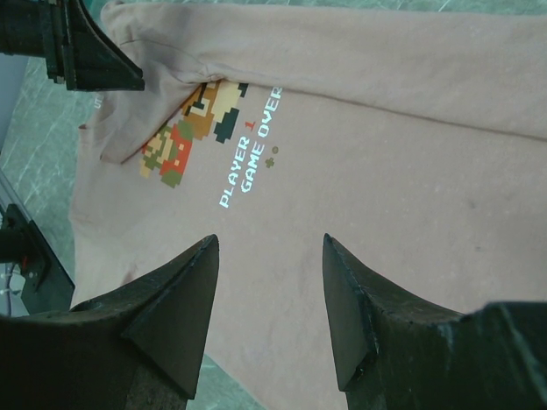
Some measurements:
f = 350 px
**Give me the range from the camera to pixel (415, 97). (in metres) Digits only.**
0.270

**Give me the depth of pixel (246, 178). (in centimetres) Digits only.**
36.7

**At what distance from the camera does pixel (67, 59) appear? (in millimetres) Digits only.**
368

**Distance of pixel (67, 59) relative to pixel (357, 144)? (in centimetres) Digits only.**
31.8

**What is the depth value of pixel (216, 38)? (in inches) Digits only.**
15.6

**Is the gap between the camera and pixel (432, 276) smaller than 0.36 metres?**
yes

